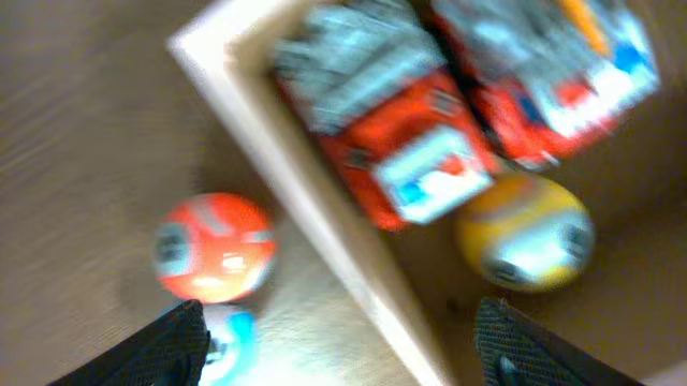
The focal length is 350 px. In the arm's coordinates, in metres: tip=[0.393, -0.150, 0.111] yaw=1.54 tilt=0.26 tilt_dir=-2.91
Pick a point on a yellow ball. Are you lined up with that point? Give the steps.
Yellow ball: pixel (523, 226)
Spot straight below the gripper: (347, 280)
Offset right in the image ≈ 0.076 m
Offset up in the image ≈ 0.007 m
Image right, in the arm's axes = (cos(yaw), sin(yaw)) = (cos(1.54), sin(1.54)) = (0.031, 1.000)
Image up, in the arm's axes = (-sin(yaw), cos(yaw)) = (-1.000, 0.031)
Move = offset right · image right + offset up · image up = 0.076 · (0.031, 1.000) + 0.007 · (-1.000, 0.031) = (-0.005, 0.076) m
New position = tip + move = (0.393, -0.150) + (-0.005, 0.076) = (0.388, -0.074) m
Distance to move = √((-0.005)² + 0.076²) = 0.076 m
Lined up (within 0.02 m)? 0.076 ≥ 0.02, so no
